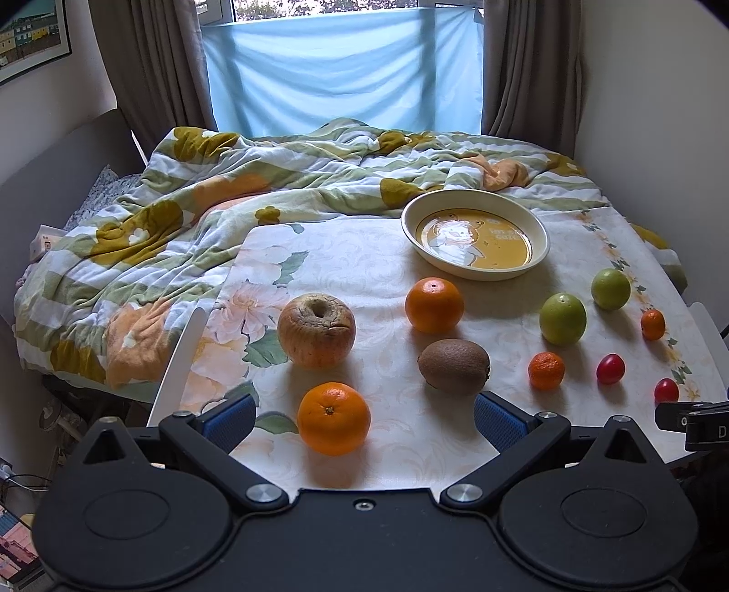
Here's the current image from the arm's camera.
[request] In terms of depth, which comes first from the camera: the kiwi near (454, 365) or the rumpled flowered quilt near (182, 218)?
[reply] the kiwi
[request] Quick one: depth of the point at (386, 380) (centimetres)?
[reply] 30.5 centimetres
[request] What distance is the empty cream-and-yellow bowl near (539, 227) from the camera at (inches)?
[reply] 16.0 inches
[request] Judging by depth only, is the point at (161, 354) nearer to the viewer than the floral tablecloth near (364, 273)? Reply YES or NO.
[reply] NO
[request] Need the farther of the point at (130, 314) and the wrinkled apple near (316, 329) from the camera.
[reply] the point at (130, 314)
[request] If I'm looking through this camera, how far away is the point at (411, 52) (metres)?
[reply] 1.168 metres
